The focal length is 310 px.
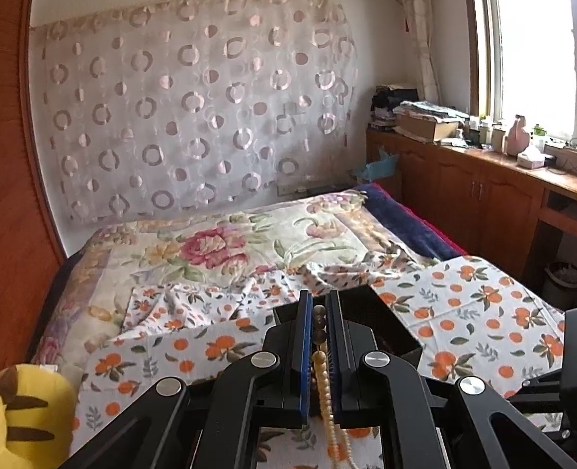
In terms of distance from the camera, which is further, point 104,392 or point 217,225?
point 217,225

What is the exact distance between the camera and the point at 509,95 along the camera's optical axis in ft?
4.741

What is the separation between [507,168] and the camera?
1.155m

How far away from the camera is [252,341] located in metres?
0.383

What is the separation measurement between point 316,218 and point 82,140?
166.0cm

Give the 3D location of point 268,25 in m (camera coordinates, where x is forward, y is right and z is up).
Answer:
(1.725, -0.170, 1.410)

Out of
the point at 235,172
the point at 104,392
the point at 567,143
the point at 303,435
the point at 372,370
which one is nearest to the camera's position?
the point at 372,370

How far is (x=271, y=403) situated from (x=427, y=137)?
1.923m

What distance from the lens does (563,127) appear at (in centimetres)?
112.1

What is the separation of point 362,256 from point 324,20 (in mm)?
1787

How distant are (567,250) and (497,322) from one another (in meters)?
1.466

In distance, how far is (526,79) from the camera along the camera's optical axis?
50.26 inches

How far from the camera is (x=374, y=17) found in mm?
1875

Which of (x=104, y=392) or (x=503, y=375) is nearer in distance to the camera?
(x=503, y=375)

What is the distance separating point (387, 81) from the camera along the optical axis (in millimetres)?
2122

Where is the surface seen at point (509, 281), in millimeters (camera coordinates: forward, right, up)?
(417, 372, -85)

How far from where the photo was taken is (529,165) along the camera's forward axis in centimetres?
110.1
